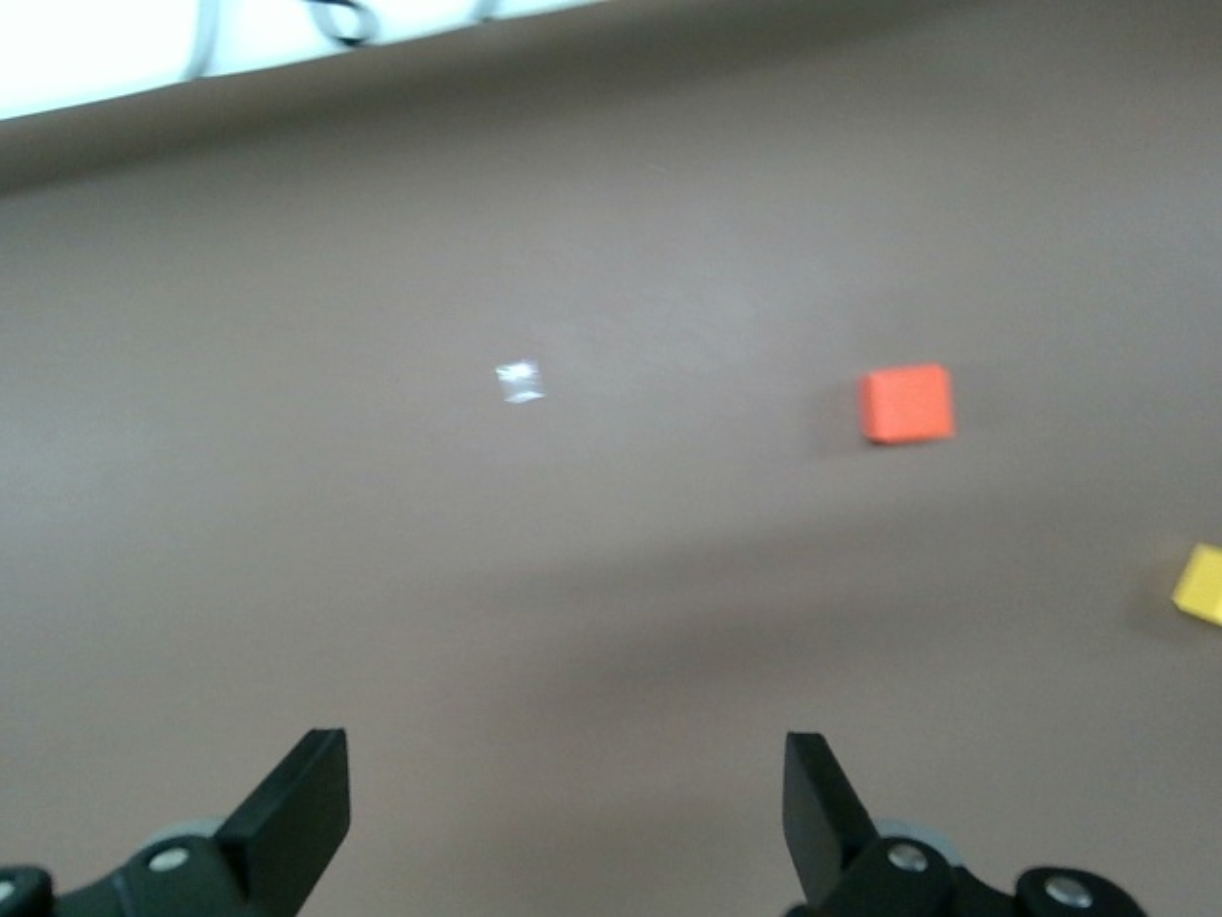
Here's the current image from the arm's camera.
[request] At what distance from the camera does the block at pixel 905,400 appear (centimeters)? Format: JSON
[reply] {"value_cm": 52.3}
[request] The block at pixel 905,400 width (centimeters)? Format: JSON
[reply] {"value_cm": 6.1}
